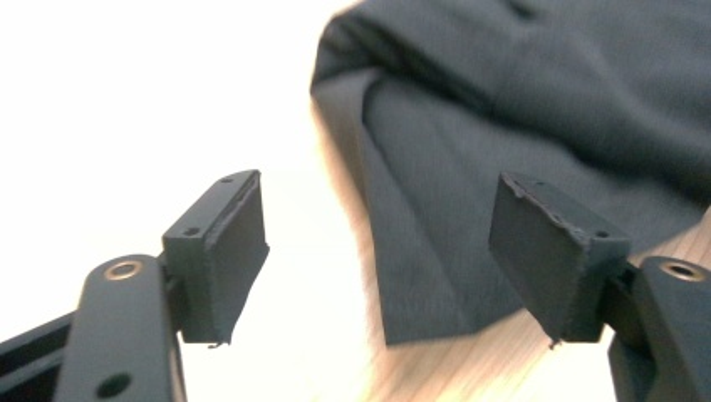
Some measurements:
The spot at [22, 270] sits 18.2 centimeters from the camera.
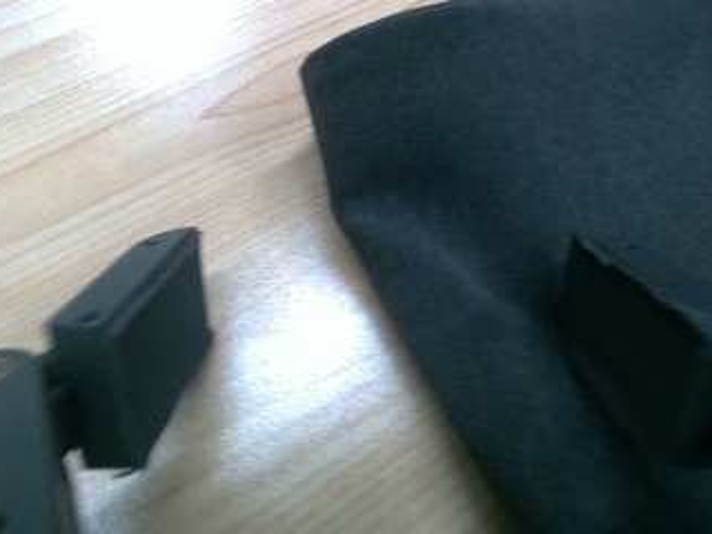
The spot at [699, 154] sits 12.0 centimeters from the camera.
